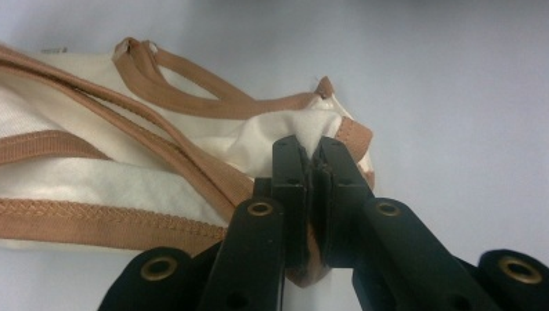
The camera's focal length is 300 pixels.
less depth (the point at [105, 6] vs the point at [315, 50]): the point at [315, 50]
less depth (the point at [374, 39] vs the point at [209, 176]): the point at [209, 176]
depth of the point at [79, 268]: 16 centimeters
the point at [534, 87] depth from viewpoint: 16 centimeters
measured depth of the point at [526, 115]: 15 centimeters
